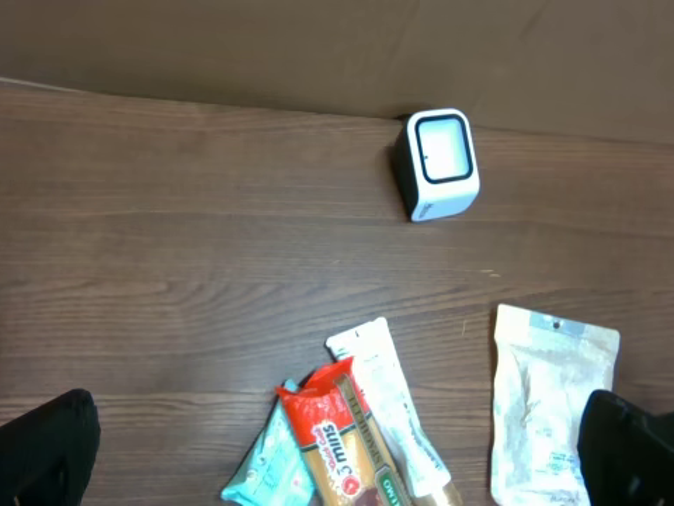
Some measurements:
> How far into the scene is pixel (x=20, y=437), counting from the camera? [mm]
~68 millimetres
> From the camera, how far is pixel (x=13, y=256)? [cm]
~49.9 centimetres
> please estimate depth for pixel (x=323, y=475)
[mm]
~446 millimetres
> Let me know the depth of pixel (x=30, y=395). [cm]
~45.5 centimetres
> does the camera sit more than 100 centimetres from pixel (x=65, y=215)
no
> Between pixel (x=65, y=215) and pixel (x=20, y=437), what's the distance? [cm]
~53.6 centimetres
